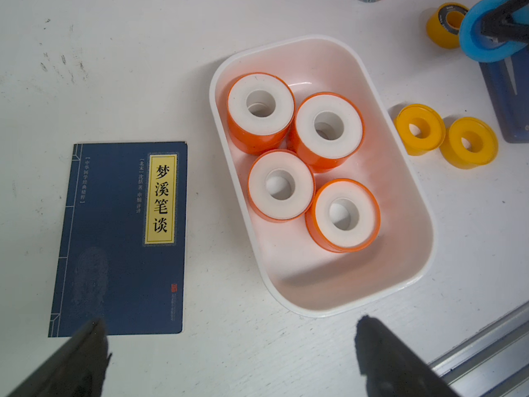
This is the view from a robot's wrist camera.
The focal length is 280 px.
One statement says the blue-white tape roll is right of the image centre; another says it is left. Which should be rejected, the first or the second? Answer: The second.
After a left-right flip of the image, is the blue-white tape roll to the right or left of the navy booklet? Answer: Left.
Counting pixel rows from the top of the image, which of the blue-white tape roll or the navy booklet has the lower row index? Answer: The blue-white tape roll.
